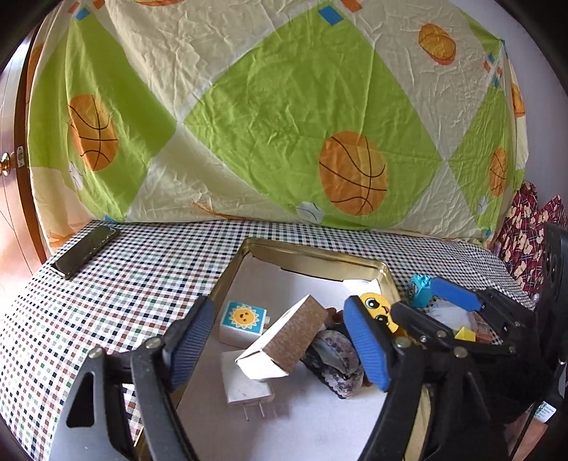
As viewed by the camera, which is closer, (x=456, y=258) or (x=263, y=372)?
(x=263, y=372)

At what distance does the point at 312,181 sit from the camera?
36.6 cm

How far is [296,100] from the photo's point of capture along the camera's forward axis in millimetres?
289

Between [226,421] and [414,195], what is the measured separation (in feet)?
1.63

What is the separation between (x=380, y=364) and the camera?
6.9cm

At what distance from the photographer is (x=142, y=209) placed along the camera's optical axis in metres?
0.35

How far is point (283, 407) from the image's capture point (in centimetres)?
14.0

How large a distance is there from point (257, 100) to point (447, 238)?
0.58 meters

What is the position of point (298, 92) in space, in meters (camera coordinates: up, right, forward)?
(0.236, 0.032, 0.281)

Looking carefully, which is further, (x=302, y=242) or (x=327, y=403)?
(x=302, y=242)

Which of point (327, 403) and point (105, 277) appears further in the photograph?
point (105, 277)

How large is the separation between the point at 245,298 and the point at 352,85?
0.37m

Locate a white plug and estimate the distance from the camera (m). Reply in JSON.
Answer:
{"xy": [245, 385], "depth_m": 0.137}

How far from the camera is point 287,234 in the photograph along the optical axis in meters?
0.41

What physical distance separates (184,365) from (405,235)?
1.746 feet

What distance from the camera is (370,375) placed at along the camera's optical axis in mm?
73

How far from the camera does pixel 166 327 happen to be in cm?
19.9

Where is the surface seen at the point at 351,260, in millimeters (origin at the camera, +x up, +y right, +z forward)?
(-24, 98, 275)

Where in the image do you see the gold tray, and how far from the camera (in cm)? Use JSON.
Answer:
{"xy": [320, 254], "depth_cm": 28.0}
